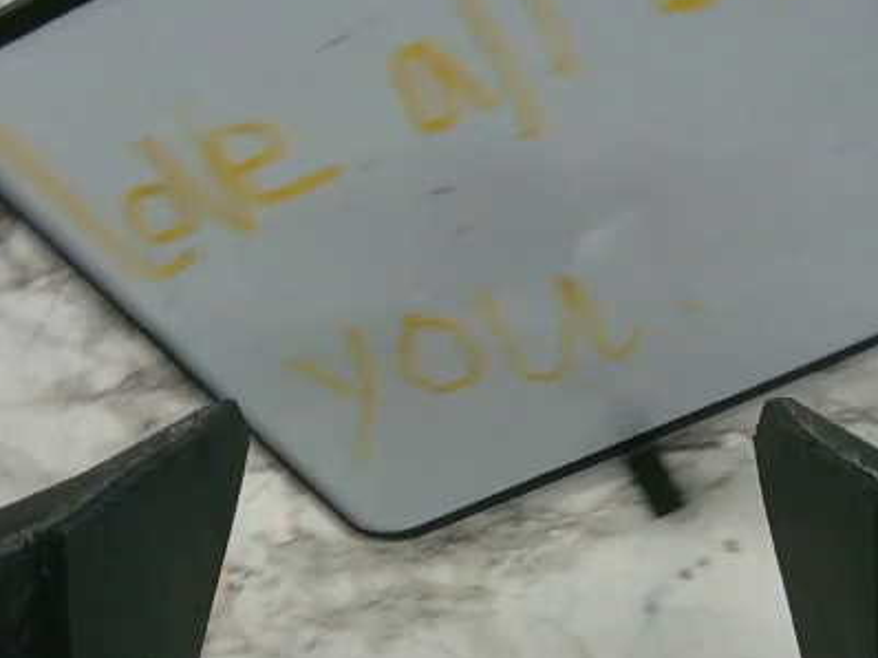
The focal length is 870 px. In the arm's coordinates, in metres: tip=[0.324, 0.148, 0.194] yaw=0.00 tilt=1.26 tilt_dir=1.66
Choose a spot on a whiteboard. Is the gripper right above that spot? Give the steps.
Whiteboard: pixel (574, 102)
Where the gripper would land: (646, 539)
Error right in the picture ≈ 0.008 m (measured parallel to the ground, though from here the point appears left of the landing spot)
Error up in the picture ≈ 0.084 m
Picture right, in the arm's axes = (cos(yaw), sin(yaw)) = (cos(0.00), sin(0.00)) = (1.000, 0.000)
Picture up, in the arm's axes = (-sin(yaw), cos(yaw)) = (0.000, 1.000)
Move = error right · picture right + error up · picture up = 0.008 · (1.000, 0.000) + 0.084 · (0.000, 1.000) = (0.008, 0.084) m
Goal = tip + move = (0.324, 0.148) + (0.008, 0.084) = (0.332, 0.232) m
Distance to move = √(0.008² + 0.084²) = 0.084 m
Lined up (within 0.02 m)? 0.084 ≥ 0.02, so no
